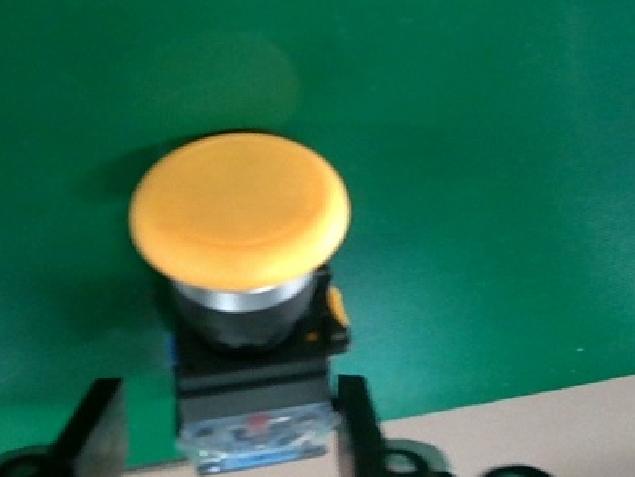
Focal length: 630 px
- From the wrist cam's point of view, where is the yellow-capped button relative to the gripper's aim, horizontally and vertically? A rough figure will do.
- 5 millimeters to the right, then 59 millimeters up
